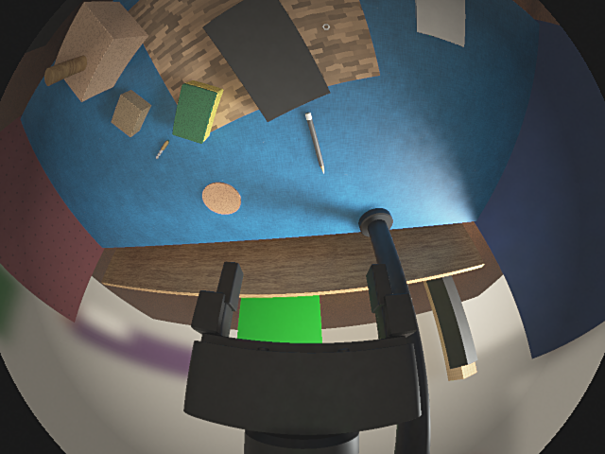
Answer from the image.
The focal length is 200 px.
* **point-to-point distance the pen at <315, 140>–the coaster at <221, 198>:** 24 cm
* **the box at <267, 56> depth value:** 20 cm
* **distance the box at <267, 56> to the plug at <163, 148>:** 27 cm
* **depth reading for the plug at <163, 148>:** 32 cm
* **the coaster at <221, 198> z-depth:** 43 cm
